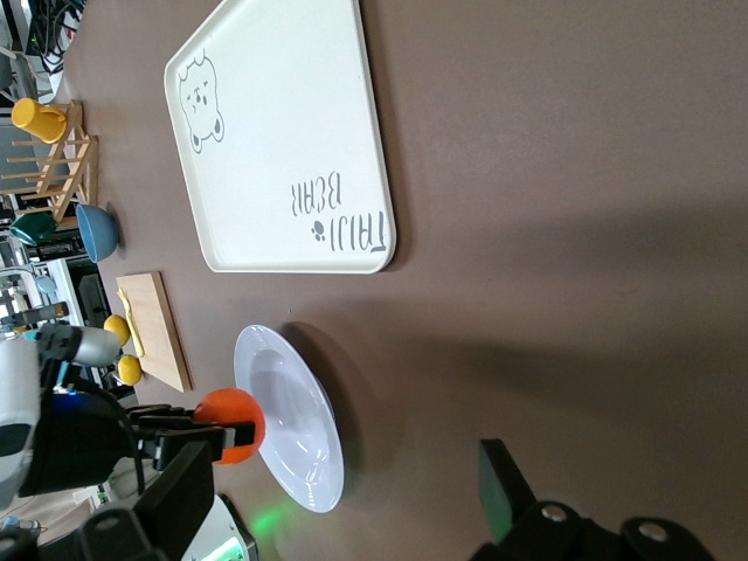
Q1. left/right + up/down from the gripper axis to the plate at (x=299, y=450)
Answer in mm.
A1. 78 millimetres left, 183 millimetres down

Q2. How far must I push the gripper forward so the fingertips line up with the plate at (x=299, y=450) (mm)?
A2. approx. 355 millimetres

